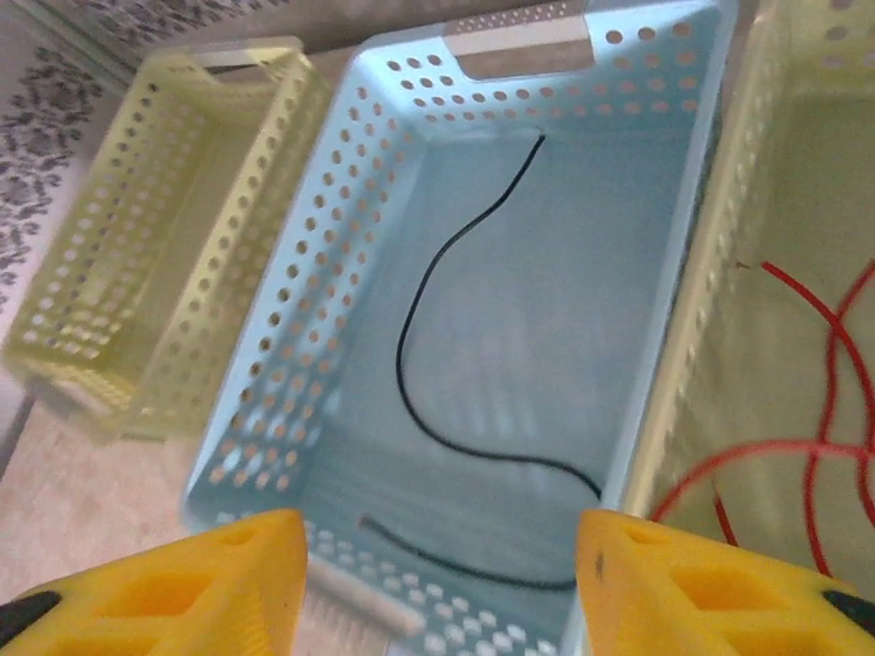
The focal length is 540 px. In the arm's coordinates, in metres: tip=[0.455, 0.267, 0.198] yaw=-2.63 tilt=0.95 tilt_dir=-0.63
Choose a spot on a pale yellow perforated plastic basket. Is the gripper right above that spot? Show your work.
Pale yellow perforated plastic basket: at (790, 187)
Where the gripper would land: (640, 544)
Error right in the image ≈ 0.093 m
Error up in the image ≈ 0.159 m
Image right, in the arm's axes = (cos(yaw), sin(yaw)) = (cos(-2.63), sin(-2.63)) = (-0.872, -0.490)
Image up, in the arm's axes = (-sin(yaw), cos(yaw)) = (0.490, -0.872)
Move = error right * image right + error up * image up = 0.093 * (-0.872, -0.490) + 0.159 * (0.490, -0.872) = (-0.003, -0.184) m
Target = tip + move = (0.455, 0.267) + (-0.003, -0.184) = (0.452, 0.083) m
Distance to move = sqrt((-0.003)^2 + (-0.184)^2) = 0.184 m
Lined up (within 0.02 m)? 0.184 >= 0.02, so no
